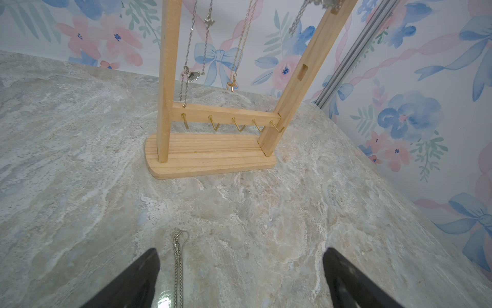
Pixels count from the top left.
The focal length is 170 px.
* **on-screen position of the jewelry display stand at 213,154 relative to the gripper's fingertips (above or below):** above
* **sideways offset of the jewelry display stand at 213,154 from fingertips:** left 5.4 cm
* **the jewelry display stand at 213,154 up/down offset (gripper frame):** down 5.2 cm
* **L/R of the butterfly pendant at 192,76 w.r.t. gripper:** left
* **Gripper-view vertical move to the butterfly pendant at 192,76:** up
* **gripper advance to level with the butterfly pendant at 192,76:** 16.8 cm
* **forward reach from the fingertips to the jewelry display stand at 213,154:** 22.2 cm
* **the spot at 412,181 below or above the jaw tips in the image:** above
